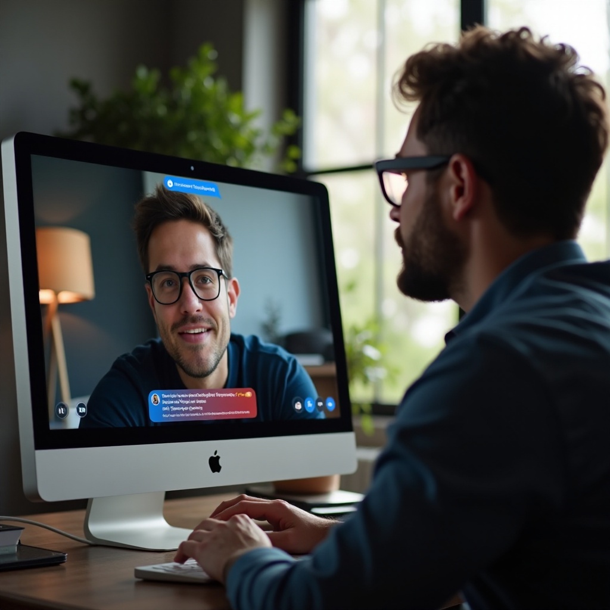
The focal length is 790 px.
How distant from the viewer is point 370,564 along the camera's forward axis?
0.69 meters

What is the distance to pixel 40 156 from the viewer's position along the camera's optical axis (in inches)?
48.4

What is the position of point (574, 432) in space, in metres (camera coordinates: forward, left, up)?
(0.70, -0.24, -0.11)

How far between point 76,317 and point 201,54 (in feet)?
5.62

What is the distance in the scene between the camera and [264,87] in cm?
332

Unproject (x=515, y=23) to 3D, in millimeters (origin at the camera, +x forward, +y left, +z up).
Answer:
(2848, -755, 1009)

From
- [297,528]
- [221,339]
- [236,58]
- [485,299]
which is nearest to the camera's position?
[485,299]

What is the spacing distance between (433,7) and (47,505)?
227cm

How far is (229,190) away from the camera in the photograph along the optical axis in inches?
56.6

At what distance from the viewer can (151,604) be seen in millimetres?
908

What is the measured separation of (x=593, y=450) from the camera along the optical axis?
0.71 metres

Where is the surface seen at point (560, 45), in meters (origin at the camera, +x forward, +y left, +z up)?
(0.99, -0.32, 0.32)

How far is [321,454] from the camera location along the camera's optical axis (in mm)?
1470

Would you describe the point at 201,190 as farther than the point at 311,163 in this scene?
No

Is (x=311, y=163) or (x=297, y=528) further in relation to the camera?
(x=311, y=163)

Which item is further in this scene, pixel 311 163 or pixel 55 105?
pixel 311 163

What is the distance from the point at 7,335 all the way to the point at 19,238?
71 centimetres

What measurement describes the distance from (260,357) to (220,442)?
0.56 feet

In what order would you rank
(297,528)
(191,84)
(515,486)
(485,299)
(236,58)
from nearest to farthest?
(515,486), (485,299), (297,528), (191,84), (236,58)

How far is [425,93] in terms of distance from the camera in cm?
102

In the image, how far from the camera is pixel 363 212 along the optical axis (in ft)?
10.8

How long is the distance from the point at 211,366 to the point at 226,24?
2328 mm

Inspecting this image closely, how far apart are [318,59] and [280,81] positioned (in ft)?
0.63
